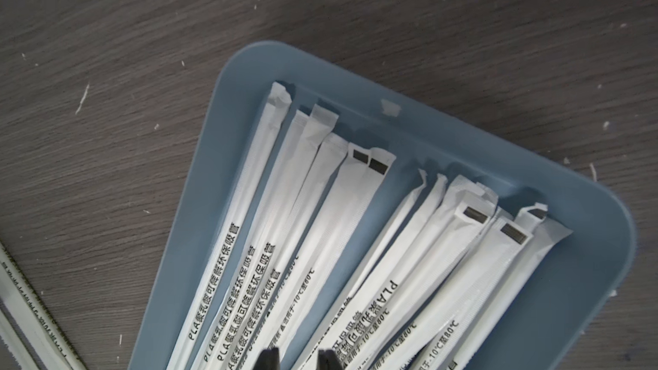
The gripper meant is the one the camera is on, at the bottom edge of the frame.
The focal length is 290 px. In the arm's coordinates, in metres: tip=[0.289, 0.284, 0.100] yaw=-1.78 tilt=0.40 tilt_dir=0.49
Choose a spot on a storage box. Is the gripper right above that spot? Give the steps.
Storage box: at (574, 295)
Spot straight below the gripper: (343, 269)
Gap right in the picture ≈ 0.106 m
Gap up in the picture ≈ 0.006 m (as if seen from straight overhead; perspective puts the point's pixel below the landing spot)
Picture right, in the arm's axes = (cos(yaw), sin(yaw)) = (cos(-1.78), sin(-1.78)) = (-0.208, -0.978)
Picture up, in the arm's axes = (-sin(yaw), cos(yaw)) = (0.978, -0.208)
Move = gap right × picture right + gap up × picture up = 0.106 × (-0.208, -0.978) + 0.006 × (0.978, -0.208) = (-0.016, -0.105) m
Goal = tip + move = (0.289, 0.284) + (-0.016, -0.105) = (0.273, 0.179) m
Distance to move = √((-0.016)² + (-0.105)²) = 0.106 m
Lined up (within 0.02 m)? 0.106 ≥ 0.02, so no
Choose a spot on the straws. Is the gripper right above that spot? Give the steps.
Straws: at (306, 225)
Spot straight below the gripper: (343, 269)
Gap right in the picture ≈ -0.021 m
Gap up in the picture ≈ 0.024 m
Picture right, in the arm's axes = (cos(yaw), sin(yaw)) = (cos(-1.78), sin(-1.78)) = (-0.208, -0.978)
Picture up, in the arm's axes = (-sin(yaw), cos(yaw)) = (0.978, -0.208)
Move = gap right × picture right + gap up × picture up = -0.021 × (-0.208, -0.978) + 0.024 × (0.978, -0.208) = (0.028, 0.016) m
Goal = tip + move = (0.289, 0.284) + (0.028, 0.016) = (0.317, 0.300) m
Distance to move = √(0.028² + 0.016²) = 0.032 m
Lined up (within 0.02 m)? 0.032 ≥ 0.02, so no
